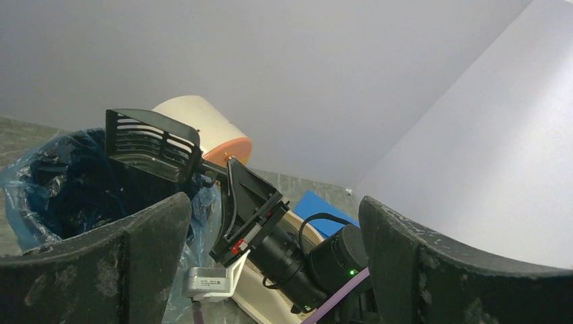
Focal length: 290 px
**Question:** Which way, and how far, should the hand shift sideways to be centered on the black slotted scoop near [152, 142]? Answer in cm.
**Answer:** 16.6 cm to the left

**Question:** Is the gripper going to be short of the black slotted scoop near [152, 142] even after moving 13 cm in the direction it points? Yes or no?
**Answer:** yes

